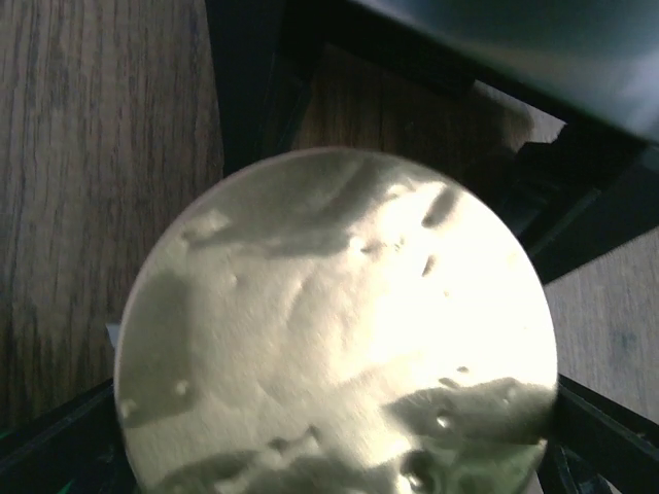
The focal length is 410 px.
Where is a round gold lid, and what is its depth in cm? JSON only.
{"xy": [337, 329], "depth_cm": 7.3}
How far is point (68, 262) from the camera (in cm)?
13.4
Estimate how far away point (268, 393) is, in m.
0.072
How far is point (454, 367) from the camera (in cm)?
7.5
